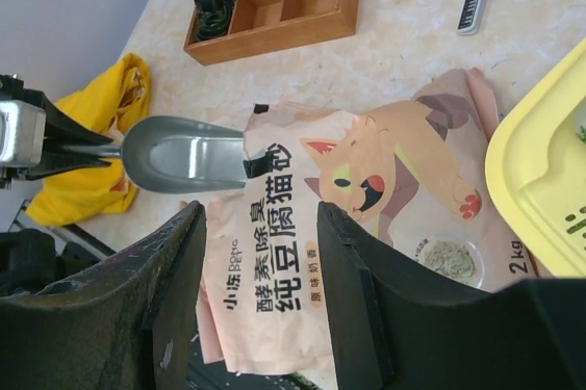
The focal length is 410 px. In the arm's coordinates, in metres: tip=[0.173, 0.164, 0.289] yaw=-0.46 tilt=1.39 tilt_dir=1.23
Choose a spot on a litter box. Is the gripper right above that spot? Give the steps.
Litter box: pixel (545, 178)
Spot straight below the gripper: (429, 302)
Gap right in the picture: about 0.106 m
Gap up in the picture: about 0.058 m
Picture right, in the arm's axes = (cos(yaw), sin(yaw)) = (cos(-0.46), sin(-0.46)) = (0.896, -0.444)
Picture up, in the arm's axes = (-sin(yaw), cos(yaw)) = (0.444, 0.896)
Move = gap right * picture right + gap up * picture up = 0.106 * (0.896, -0.444) + 0.058 * (0.444, 0.896) = (0.121, 0.005) m
Goal = tip + move = (0.173, 0.164) + (0.121, 0.005) = (0.294, 0.169) m
Length of the move = sqrt(0.121^2 + 0.005^2) = 0.121 m
Lined up (within 0.02 m)? 0.121 >= 0.02, so no
